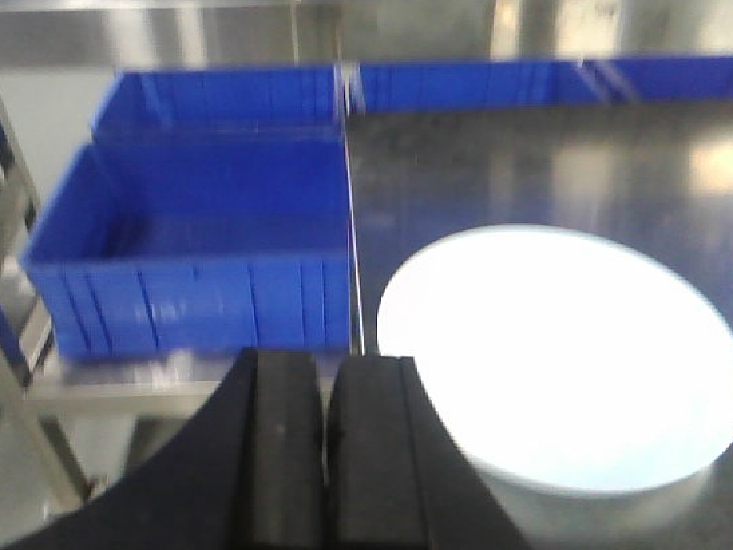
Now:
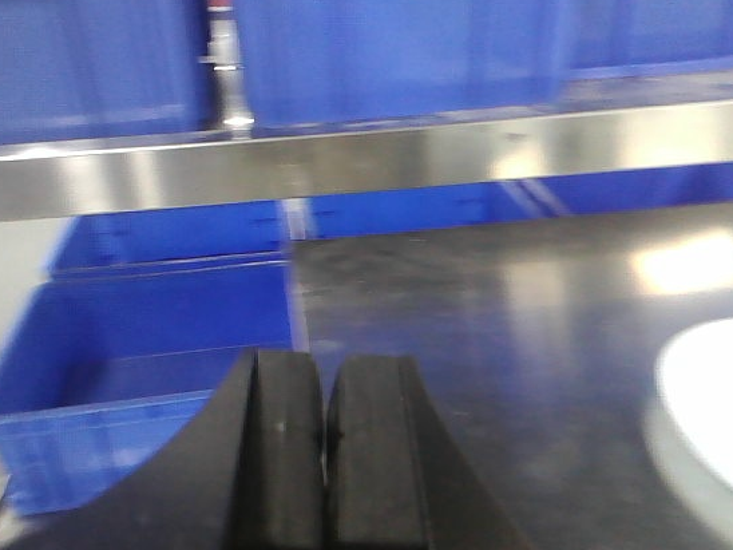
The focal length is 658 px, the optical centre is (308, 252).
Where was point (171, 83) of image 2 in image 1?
out of view
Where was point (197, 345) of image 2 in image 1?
[237, 212]
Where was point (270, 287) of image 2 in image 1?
[314, 158]
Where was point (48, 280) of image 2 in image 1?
[93, 141]
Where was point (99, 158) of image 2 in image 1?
[146, 13]
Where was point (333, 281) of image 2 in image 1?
[387, 157]
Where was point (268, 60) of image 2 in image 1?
out of view
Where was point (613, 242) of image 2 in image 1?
[692, 134]
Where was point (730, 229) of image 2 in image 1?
out of view
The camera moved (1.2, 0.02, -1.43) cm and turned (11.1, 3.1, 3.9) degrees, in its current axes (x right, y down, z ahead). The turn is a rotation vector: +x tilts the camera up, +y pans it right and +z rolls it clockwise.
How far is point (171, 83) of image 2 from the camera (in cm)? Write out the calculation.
In image 1: out of view, so can't triangulate
Depth: about 60.6 cm
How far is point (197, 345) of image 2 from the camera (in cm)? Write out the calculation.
In image 1: (237, 212)
Lens distortion: small
Corrected for the turn = (237, 212) rotated by (-11.1, -3.1, -3.9) degrees = (202, 346)
Disparity in x = 202 - 197 = 5 px, too small to triangulate
Depth: about 116.5 cm
